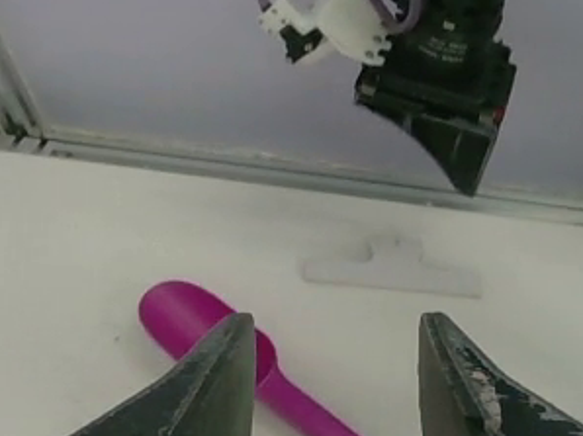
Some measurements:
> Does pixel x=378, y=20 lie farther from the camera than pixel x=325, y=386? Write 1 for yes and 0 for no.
0
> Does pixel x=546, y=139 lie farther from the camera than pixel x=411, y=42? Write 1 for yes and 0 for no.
1
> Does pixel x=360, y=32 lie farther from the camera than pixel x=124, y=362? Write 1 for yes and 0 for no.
0
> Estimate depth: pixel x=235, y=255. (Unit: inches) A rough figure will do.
It's 26 in away.
